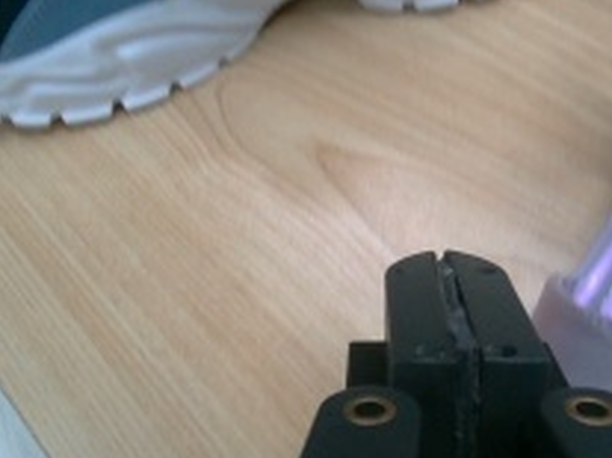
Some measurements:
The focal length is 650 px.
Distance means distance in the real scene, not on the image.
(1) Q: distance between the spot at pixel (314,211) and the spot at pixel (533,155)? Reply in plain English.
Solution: The 3D distance between the spot at pixel (314,211) and the spot at pixel (533,155) comes to 2.3 inches.
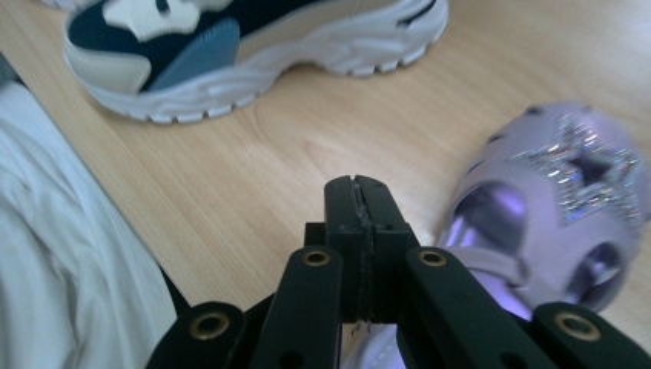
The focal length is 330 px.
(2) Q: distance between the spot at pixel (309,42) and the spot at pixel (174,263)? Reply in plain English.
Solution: The 3D distance between the spot at pixel (309,42) and the spot at pixel (174,263) comes to 5.5 inches.
